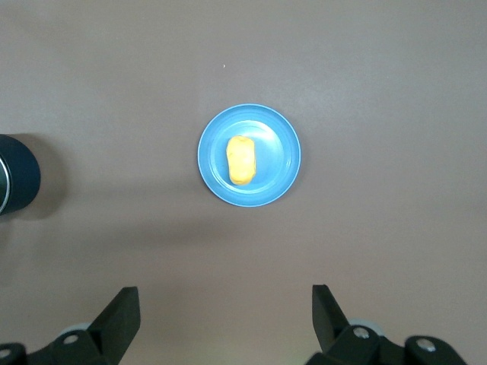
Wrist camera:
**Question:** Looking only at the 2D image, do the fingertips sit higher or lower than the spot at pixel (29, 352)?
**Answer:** higher

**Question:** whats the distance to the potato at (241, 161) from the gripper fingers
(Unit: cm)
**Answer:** approximately 38.6cm

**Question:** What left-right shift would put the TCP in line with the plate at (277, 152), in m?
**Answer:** 0.078m to the right

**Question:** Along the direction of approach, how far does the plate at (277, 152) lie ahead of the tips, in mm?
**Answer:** approximately 426mm

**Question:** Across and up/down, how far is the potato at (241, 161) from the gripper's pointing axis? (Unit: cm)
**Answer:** 0.8cm to the right; 5.6cm up

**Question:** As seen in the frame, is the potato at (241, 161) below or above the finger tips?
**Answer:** above

